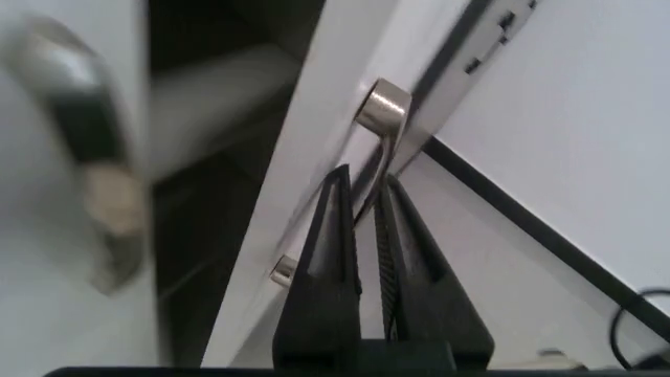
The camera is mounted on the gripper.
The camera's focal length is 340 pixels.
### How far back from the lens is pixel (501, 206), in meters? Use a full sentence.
In camera coordinates, pixel (501, 206) has a depth of 1.036 meters.

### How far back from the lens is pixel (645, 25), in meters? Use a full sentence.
In camera coordinates, pixel (645, 25) has a depth of 0.703 meters.

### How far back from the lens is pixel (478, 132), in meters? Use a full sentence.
In camera coordinates, pixel (478, 132) has a depth of 0.981 meters.

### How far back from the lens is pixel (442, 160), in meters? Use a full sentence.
In camera coordinates, pixel (442, 160) has a depth of 1.067 meters.

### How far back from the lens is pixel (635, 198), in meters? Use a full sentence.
In camera coordinates, pixel (635, 198) has a depth of 0.859 meters.

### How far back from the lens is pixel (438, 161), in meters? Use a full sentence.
In camera coordinates, pixel (438, 161) has a depth of 1.076 meters.

